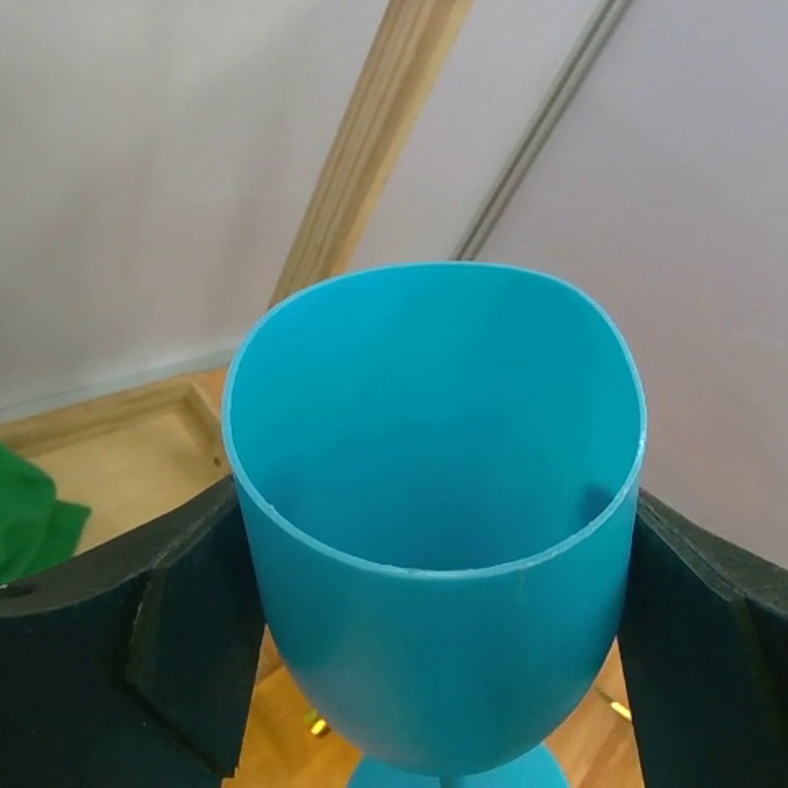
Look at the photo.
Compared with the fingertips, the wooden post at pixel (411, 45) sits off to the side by 0.028 metres left.
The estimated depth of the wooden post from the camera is 0.392 metres.
